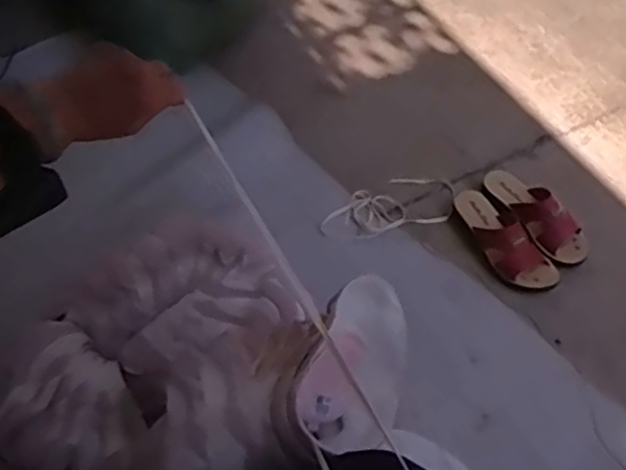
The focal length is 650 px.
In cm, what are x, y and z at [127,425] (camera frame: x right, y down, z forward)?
(-24.7, 25.4, 86.2)

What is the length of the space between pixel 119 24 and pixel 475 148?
78.8cm

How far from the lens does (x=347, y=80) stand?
143.2 cm

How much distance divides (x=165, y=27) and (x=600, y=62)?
96.8 cm

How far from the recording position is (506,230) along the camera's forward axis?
1097 millimetres

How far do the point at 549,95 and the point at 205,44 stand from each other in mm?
741

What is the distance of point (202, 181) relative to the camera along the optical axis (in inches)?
49.04

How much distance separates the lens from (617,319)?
3.535 ft

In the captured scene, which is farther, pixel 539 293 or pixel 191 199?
pixel 191 199

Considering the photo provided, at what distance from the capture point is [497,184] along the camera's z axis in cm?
118.3

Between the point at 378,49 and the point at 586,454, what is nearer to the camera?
the point at 586,454

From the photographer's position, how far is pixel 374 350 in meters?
0.736

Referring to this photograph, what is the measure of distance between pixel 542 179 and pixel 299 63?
1.926 ft

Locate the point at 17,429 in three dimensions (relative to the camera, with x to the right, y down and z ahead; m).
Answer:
(-0.369, 0.243, 0.808)

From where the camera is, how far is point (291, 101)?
140.3cm

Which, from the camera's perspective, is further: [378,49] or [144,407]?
[378,49]

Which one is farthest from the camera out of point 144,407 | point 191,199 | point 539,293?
point 191,199

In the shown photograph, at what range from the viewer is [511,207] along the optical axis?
1166 millimetres

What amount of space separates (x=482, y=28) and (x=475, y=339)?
0.824 metres

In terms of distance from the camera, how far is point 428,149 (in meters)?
1.313

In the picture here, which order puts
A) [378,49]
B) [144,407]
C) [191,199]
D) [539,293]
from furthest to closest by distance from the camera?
[378,49] → [191,199] → [539,293] → [144,407]

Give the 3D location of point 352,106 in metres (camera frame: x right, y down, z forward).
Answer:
(0.085, -0.277, 1.394)

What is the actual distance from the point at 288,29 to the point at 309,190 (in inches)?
19.65
